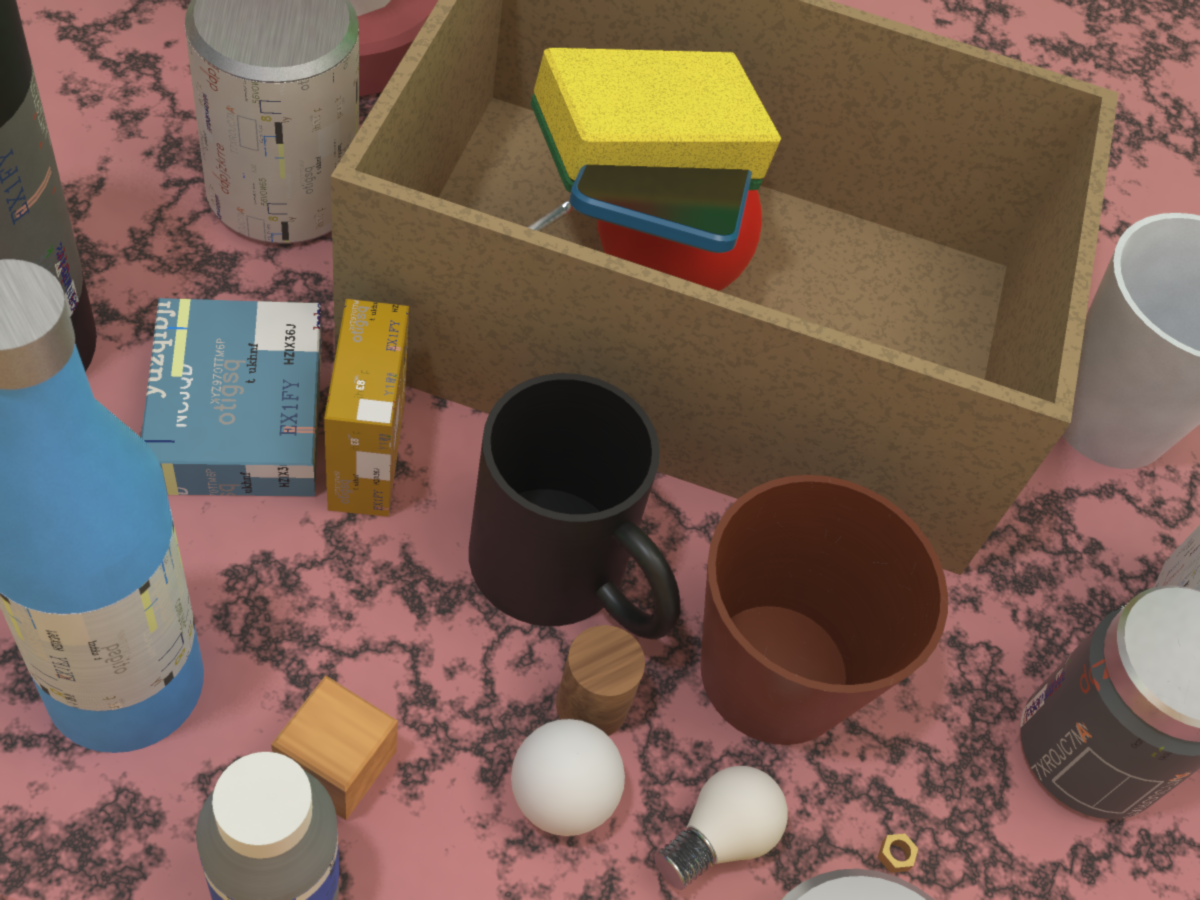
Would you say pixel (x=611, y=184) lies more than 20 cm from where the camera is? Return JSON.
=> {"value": true}
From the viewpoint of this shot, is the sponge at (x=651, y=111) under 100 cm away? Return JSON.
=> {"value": true}
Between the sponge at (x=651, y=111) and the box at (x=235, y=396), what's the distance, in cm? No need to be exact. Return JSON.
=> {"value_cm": 21}
